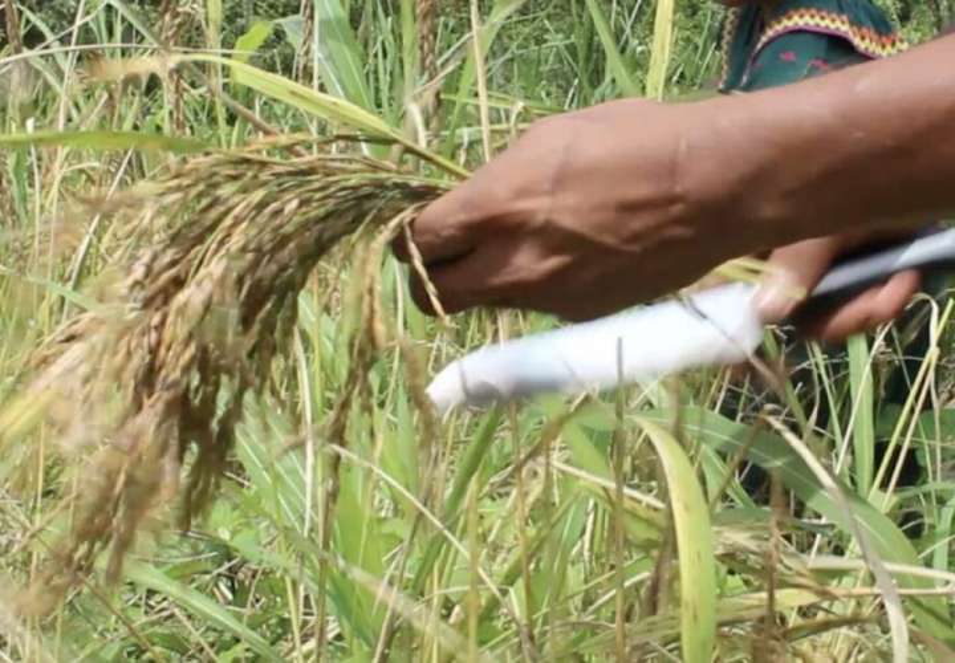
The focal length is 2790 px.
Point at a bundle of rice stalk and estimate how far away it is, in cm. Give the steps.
Location: (191, 332)
Edges: (32, 602), (315, 157)
Apparent size = √((315 - 32)² + (602 - 157)²) = 527 px
Physical size ≈ 18.0 cm
Depth = focal length · physical size / apparent size = 2790 · 18.0 / 527 = 95.3 cm
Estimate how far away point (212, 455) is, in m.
0.968
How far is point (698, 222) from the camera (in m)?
0.900
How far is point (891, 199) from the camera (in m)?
0.904
